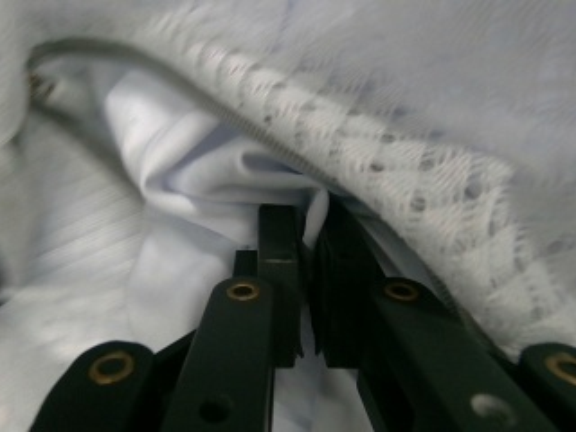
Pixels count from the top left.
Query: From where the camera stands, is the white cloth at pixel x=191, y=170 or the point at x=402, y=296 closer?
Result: point at x=402, y=296
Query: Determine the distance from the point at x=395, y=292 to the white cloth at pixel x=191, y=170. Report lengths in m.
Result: 0.057
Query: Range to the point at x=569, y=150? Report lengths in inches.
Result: 4.5
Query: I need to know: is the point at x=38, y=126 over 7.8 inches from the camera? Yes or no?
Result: No
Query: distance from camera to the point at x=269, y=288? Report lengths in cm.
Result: 7.1
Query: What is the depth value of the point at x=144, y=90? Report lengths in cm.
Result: 10.5
